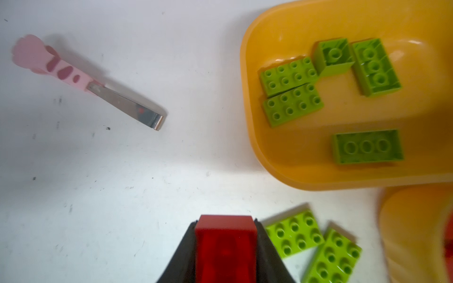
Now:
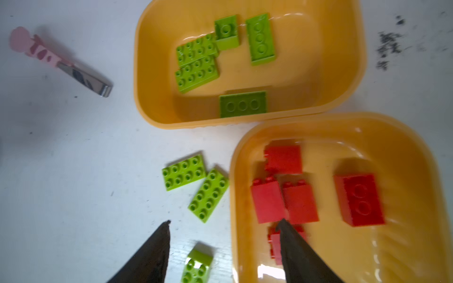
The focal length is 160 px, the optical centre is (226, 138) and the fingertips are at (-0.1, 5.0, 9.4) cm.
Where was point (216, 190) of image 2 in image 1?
[346, 263]
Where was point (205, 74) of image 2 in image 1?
[310, 105]
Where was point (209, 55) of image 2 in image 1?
[312, 82]
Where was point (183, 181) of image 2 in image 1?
[292, 249]
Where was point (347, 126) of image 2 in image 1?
out of view
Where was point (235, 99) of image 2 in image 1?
[356, 138]
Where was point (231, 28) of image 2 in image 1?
[343, 53]
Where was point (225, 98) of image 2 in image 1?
[343, 137]
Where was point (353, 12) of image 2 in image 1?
out of view
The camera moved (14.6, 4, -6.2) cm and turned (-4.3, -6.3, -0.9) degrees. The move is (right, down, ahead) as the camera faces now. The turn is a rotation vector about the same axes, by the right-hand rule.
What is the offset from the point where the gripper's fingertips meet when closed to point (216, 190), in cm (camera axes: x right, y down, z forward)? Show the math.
In image 1: (346, 263)
Lens distortion: small
Without the rotation = (346, 263) rotated by (4.3, 6.3, 0.9) degrees = (366, 257)
Shift in x = 366 - 216 = 150 px
Pixels from centre = 366 - 226 = 140 px
Depth = (focal length * move right - pixels from centre * move ahead) / shift = (160 * 14.6 - 140 * (-6.2)) / 150 = (2336 - (-868)) / 150 = 3204 / 150 = 21.4 cm
Right of the camera ≈ -1.3 cm
Down from the camera ≈ 6.6 cm
From the fingertips = (right, down, depth) - fingertips = (-1.3, 6.6, 21.4) - (-0.1, 5.0, 9.4) = (-1.2, 1.6, 12.0) cm
Between the fingers? no
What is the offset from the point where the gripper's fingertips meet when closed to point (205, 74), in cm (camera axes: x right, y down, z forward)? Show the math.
In image 1: (310, 105)
Lens distortion: small
Without the rotation = (310, 105) rotated by (4.3, 6.3, 0.9) degrees = (337, 91)
Shift in x = 337 - 205 = 132 px
Pixels from centre = 337 - 226 = 111 px
Depth = (focal length * move right - pixels from centre * move ahead) / shift = (160 * 14.6 - 111 * (-6.2)) / 132 = (2336 - (-688.2)) / 132 = 3024.2 / 132 = 22.9 cm
Right of the camera ≈ -3.0 cm
Down from the camera ≈ -8.7 cm
From the fingertips = (right, down, depth) - fingertips = (-3.0, -8.7, 22.9) - (-0.1, 5.0, 9.4) = (-2.9, -13.7, 13.5) cm
Between the fingers? no
